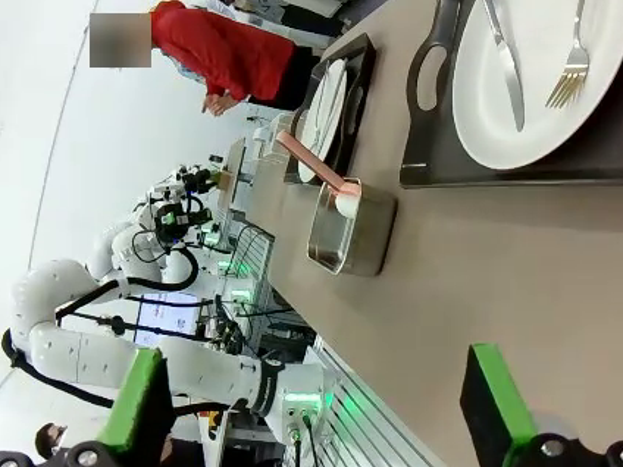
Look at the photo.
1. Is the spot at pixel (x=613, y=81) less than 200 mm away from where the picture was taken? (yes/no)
No
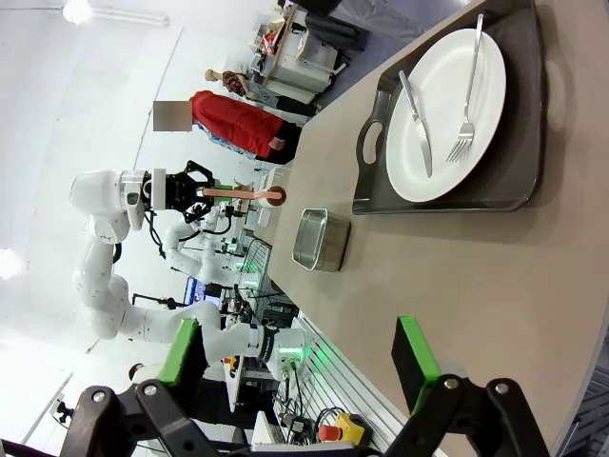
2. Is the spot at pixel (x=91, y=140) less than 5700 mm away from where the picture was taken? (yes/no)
Yes
